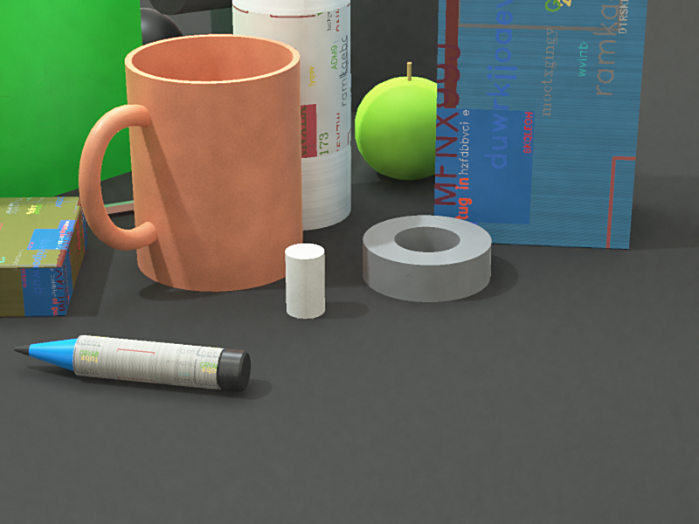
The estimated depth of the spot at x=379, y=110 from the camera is 33.7 inches.
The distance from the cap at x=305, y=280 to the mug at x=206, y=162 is 2.8 inches.
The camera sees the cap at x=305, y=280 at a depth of 28.0 inches.
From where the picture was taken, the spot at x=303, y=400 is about 25.5 inches away.
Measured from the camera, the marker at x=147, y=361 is 25.7 inches away.
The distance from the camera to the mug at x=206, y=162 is 28.3 inches.
